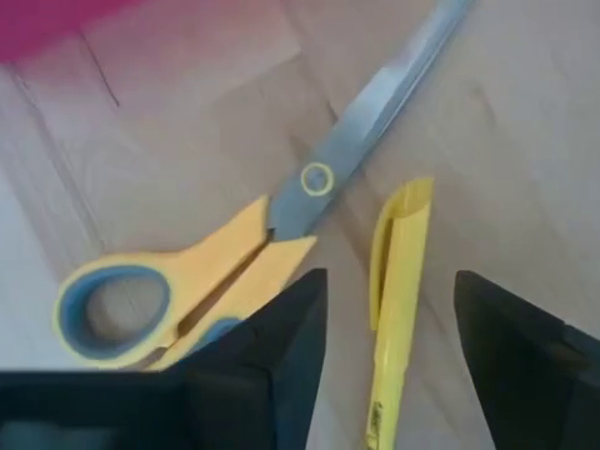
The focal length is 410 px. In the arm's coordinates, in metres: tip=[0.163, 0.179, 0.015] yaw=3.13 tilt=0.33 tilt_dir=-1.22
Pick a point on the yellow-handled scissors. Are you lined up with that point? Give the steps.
Yellow-handled scissors: at (254, 250)
Spot straight below the gripper: (397, 283)
Offset right in the image ~ -0.047 m
Offset up in the image ~ 0.008 m
Image right, in the arm's axes = (cos(yaw), sin(yaw)) = (cos(3.13), sin(3.13)) = (-1.000, 0.012)
Image up, in the arm's axes = (-sin(yaw), cos(yaw)) = (-0.012, -1.000)
Move = offset right * image right + offset up * image up = -0.047 * (-1.000, 0.012) + 0.008 * (-0.012, -1.000) = (0.047, -0.009) m
New position = tip + move = (0.163, 0.179) + (0.047, -0.009) = (0.210, 0.170) m
Distance to move = sqrt(0.047**2 + (-0.009)**2) = 0.048 m
Lined up (within 0.02 m)? 0.048 >= 0.02, so no
